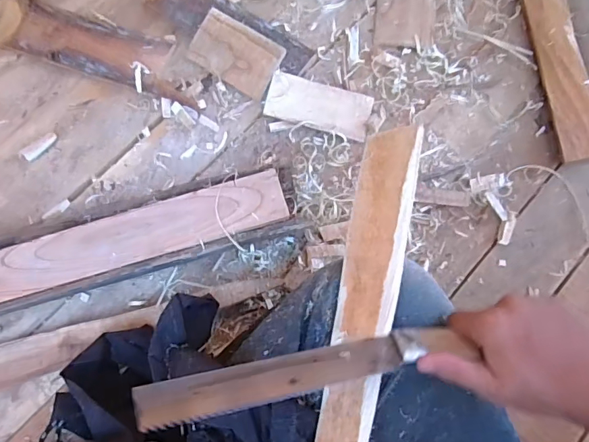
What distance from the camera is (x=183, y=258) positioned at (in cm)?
51.7

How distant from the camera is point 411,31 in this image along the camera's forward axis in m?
0.69

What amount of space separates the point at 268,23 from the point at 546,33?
383 millimetres

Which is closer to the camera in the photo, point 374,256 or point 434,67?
point 374,256

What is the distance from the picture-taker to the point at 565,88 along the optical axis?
0.65 metres

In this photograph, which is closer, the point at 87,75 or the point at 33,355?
the point at 33,355

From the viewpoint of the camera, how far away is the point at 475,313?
35.7cm

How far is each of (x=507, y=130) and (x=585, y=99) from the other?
9.4 cm

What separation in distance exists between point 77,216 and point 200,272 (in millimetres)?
155

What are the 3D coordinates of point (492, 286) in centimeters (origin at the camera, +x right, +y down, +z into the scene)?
(24.0, 8.1, 58.8)

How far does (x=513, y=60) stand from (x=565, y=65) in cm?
6.7

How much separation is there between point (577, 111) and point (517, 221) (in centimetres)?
16.4

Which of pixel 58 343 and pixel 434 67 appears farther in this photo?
pixel 434 67

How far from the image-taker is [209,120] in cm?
62.8

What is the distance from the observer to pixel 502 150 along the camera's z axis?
65.0 cm

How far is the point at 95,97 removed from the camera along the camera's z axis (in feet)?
2.07

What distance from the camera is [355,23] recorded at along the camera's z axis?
2.266 feet

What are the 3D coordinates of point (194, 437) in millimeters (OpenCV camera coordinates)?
(-81, 174, 367)

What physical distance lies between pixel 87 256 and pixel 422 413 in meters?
0.37

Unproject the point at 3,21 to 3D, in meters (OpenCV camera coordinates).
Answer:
(-0.407, -0.278, 0.643)

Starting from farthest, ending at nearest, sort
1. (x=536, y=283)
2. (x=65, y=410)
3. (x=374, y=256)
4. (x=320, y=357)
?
(x=536, y=283), (x=65, y=410), (x=374, y=256), (x=320, y=357)

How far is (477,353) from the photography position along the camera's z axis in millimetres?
344

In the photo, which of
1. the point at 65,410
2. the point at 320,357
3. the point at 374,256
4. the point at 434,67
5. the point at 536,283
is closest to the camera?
the point at 320,357
